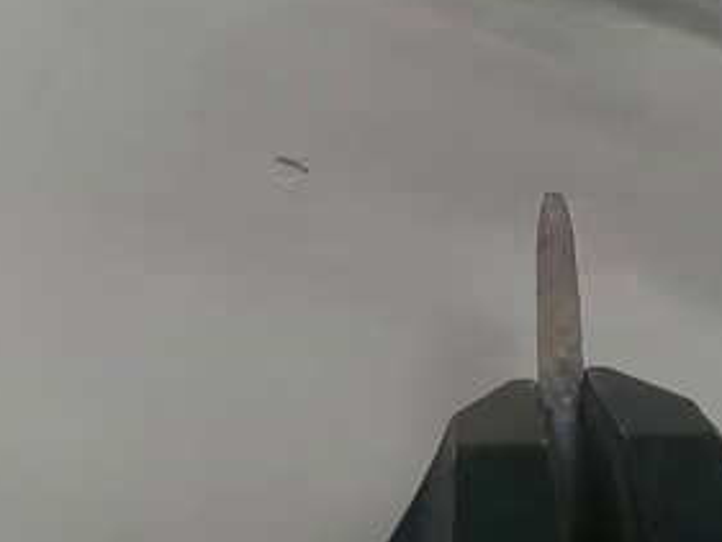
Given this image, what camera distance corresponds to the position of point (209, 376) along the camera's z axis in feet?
0.445

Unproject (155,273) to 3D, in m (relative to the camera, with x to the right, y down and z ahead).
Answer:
(-0.028, 0.000, 0.145)

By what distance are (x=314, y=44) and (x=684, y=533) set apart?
13.0 centimetres

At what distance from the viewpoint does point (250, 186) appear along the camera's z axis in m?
0.157

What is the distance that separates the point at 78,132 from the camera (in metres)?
0.160

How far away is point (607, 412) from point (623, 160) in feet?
0.318

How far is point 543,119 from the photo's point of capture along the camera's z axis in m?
0.174

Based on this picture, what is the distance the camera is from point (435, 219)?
0.513 ft

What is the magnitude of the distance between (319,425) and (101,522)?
2.9cm

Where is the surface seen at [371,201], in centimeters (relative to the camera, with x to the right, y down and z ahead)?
(0.2, -1.1, 15.8)

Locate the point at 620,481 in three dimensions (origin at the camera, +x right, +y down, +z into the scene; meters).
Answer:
(0.019, 0.015, 0.073)

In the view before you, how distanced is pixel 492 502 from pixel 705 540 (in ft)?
0.049

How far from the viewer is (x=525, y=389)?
0.094 meters

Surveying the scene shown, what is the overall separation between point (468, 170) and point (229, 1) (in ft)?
0.179

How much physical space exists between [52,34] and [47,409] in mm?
71

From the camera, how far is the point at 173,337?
139 mm

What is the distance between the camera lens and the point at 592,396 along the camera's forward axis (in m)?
0.088

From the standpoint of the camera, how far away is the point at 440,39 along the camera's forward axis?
18.4 centimetres
